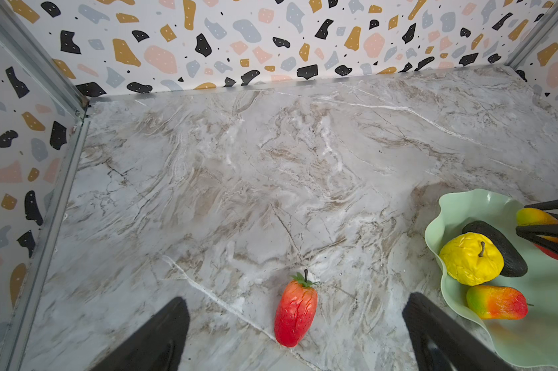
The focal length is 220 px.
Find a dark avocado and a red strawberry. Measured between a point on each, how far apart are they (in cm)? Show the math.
Dark avocado: pixel (514, 269), depth ≈ 32.2 cm
Red strawberry: pixel (299, 301), depth ≈ 27.7 cm
Gap across the image ≈ 31.3 cm
Depth gap = 32.2 − 27.7 = 4.5 cm
Straight-line distance = √(gap across the image² + depth gap²) = √(31.3² + 4.5²) = 31.6 cm
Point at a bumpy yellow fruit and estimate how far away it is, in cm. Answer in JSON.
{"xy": [472, 258], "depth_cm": 30.3}
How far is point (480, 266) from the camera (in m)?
0.301
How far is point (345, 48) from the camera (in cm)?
55.3
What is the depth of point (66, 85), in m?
0.455
